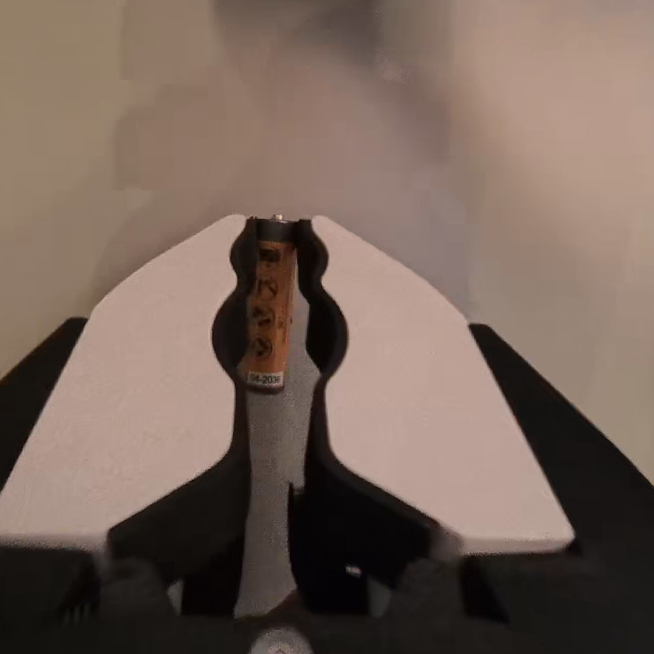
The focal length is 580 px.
1. Can you tell how much farther the camera is from point 582,336 than from point 195,204? Reply in plain English.
Behind point 195,204, at a greater camera distance, sits point 582,336, by 0.025 meters.
2. Can you tell how much farther the camera is from point 381,48 than from point 169,340? Reply in plain English.
Behind point 169,340, at a greater camera distance, sits point 381,48, by 0.078 meters.
3. camera to point 555,123 distance pls
Reply in plain English.
Along the camera's viewing axis, point 555,123 is 0.179 meters out.
